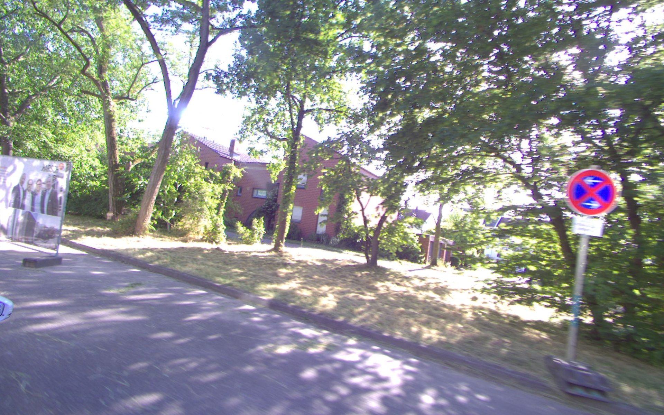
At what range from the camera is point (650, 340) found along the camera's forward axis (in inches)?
210

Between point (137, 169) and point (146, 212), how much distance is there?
23.6 ft

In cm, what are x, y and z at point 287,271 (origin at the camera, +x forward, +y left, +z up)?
(982, 133, -153)

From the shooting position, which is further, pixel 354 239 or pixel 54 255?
pixel 354 239

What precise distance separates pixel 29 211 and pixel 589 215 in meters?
9.86

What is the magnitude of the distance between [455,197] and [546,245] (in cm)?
254

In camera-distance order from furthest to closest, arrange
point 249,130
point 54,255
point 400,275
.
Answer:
point 249,130
point 400,275
point 54,255

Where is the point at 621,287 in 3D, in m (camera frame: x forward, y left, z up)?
(5.52, -4.67, -1.09)

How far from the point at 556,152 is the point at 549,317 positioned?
14.0 feet

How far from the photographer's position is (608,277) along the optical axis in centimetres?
565

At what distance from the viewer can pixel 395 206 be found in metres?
9.70

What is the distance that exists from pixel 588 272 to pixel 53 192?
10.3 meters

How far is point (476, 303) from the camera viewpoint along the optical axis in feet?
30.0

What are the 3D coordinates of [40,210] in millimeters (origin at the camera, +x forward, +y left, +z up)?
(6976, 5979, 122)

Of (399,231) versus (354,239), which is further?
(354,239)

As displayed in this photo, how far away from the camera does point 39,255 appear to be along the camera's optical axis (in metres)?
7.50

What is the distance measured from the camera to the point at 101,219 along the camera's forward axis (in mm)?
17524

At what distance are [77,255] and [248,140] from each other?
11323mm

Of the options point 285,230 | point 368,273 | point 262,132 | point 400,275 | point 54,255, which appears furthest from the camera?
point 262,132

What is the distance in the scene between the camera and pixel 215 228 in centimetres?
1367

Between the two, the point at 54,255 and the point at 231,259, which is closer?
the point at 54,255

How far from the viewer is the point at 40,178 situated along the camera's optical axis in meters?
7.05

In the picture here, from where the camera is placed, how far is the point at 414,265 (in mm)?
18469
